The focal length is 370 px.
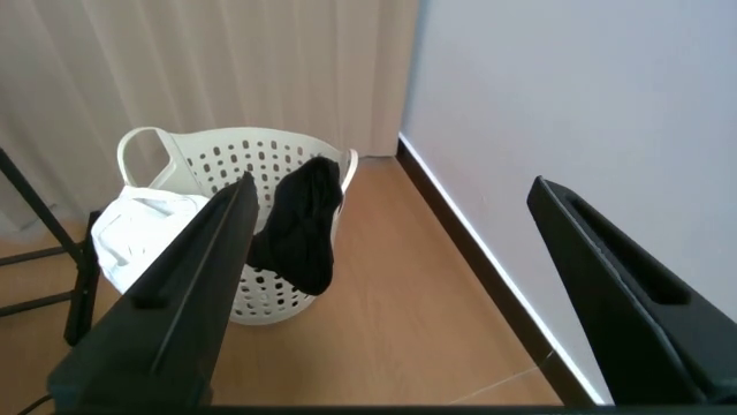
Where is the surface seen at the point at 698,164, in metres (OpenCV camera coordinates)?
(0.431, -0.057, 0.485)

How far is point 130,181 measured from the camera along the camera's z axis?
26.79 inches

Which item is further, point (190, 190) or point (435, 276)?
point (435, 276)

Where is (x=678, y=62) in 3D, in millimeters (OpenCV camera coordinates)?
(399, -187, 477)

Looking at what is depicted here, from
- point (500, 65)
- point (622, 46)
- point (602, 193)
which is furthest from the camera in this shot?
point (500, 65)

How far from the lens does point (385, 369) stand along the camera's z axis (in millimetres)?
820

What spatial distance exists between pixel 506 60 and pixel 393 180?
0.59 metres

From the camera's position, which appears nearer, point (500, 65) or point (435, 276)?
point (500, 65)

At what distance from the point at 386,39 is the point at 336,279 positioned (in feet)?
2.19

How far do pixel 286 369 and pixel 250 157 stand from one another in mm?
502

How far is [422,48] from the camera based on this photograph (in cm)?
104.3

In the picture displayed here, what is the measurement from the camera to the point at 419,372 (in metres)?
0.82

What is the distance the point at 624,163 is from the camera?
574mm

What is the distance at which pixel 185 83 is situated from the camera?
0.92m

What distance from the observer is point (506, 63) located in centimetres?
76.1

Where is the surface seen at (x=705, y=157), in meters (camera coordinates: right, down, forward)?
(0.431, -0.065, 0.475)

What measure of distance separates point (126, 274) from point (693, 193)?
83.2 centimetres

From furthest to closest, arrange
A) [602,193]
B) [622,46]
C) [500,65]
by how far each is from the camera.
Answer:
[500,65] → [602,193] → [622,46]

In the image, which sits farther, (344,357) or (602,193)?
(344,357)

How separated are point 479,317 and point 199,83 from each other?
897mm

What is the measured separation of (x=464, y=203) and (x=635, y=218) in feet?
1.53

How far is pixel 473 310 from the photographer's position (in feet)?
3.08

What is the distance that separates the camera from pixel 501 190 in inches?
33.96
